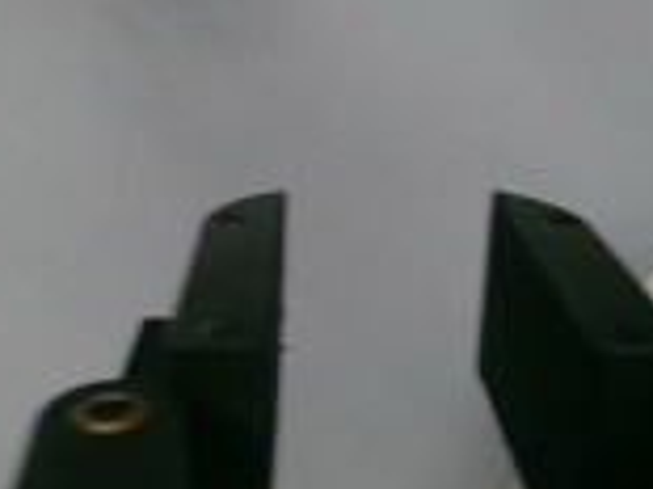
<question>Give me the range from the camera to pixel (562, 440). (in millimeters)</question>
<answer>81</answer>
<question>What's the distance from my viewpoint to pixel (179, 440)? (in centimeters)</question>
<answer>6.8</answer>
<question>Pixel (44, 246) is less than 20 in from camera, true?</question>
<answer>yes</answer>
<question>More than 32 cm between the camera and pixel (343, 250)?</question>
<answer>no</answer>
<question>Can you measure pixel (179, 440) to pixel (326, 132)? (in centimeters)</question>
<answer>16.6</answer>
